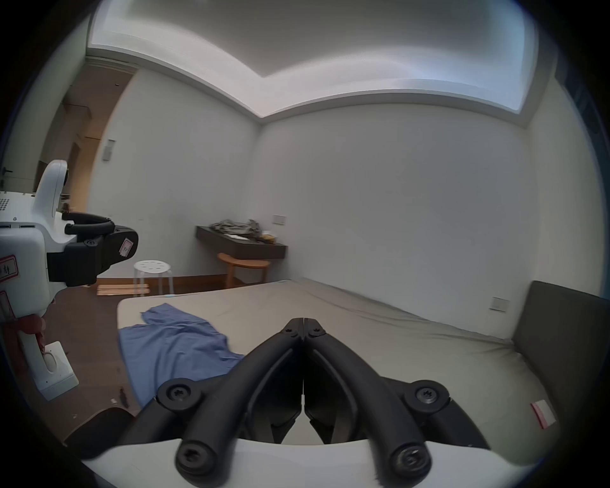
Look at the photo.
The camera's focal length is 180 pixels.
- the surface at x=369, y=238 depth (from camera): 1.40 m
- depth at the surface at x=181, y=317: 0.58 m
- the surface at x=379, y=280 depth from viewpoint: 1.34 m
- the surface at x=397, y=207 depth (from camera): 1.28 m
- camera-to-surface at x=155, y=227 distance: 1.48 m
